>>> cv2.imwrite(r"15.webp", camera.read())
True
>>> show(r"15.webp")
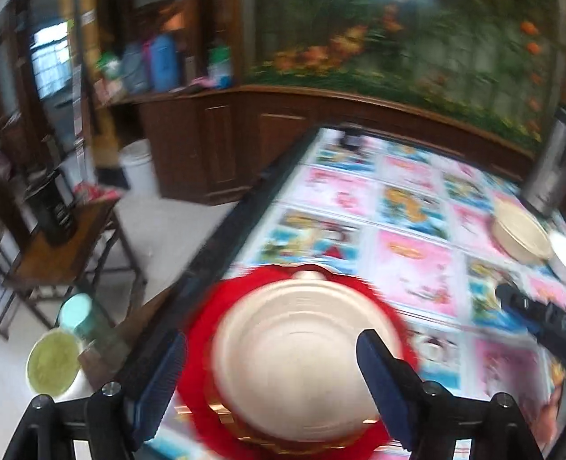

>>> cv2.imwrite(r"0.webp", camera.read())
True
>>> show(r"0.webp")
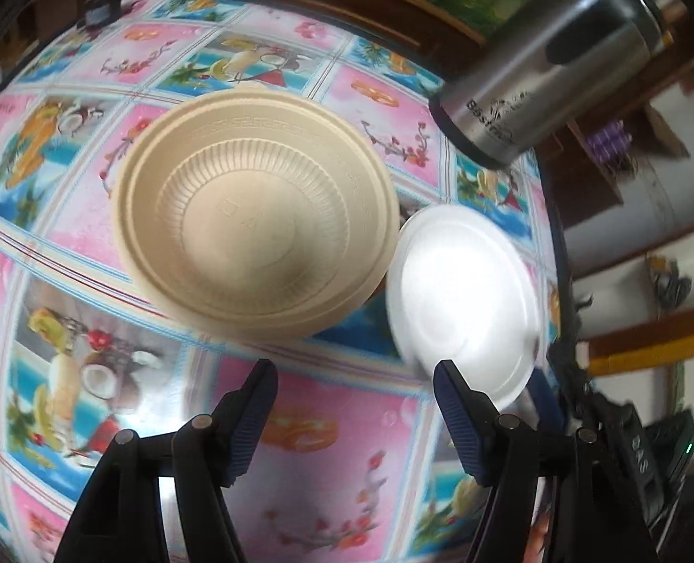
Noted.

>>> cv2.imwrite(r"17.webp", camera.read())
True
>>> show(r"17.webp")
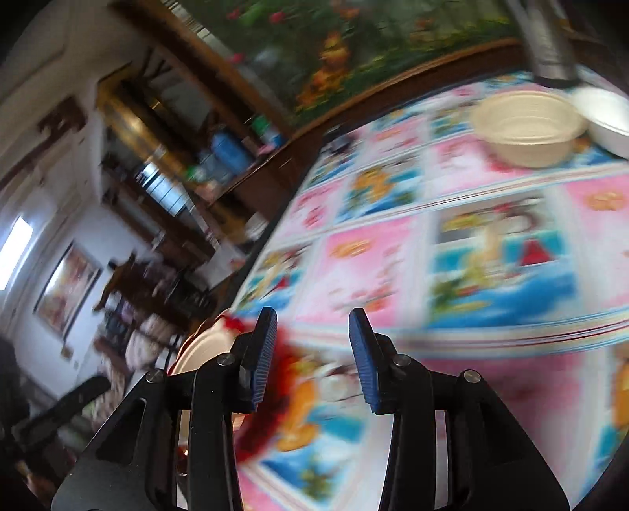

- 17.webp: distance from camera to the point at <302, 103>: 1.223 m
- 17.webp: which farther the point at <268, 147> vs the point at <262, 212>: The point at <262, 212>
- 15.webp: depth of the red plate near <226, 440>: 0.147 m
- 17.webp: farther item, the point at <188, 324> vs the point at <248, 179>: The point at <248, 179>
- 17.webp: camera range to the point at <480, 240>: 0.164 m
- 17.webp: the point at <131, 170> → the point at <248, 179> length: 2.931 m
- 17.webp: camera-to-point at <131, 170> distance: 2.924 m
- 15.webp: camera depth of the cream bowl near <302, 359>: 0.191 m
